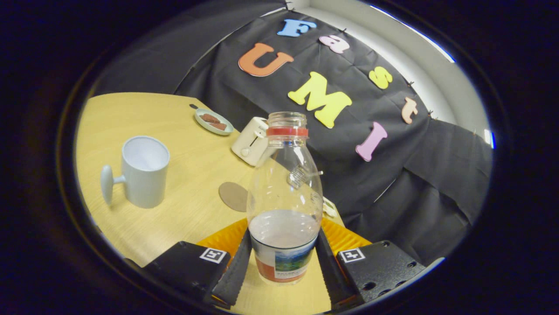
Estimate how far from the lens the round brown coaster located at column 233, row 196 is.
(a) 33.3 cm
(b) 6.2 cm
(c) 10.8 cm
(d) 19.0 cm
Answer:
(a) 33.3 cm
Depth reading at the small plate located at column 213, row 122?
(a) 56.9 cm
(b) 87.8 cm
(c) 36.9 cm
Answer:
(a) 56.9 cm
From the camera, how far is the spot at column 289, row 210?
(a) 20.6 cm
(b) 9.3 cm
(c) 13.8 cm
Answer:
(b) 9.3 cm
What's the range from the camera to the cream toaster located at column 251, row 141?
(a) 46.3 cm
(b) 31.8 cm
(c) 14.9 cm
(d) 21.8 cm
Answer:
(a) 46.3 cm
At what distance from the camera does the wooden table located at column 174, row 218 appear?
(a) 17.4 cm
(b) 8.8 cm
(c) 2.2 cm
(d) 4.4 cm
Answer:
(a) 17.4 cm
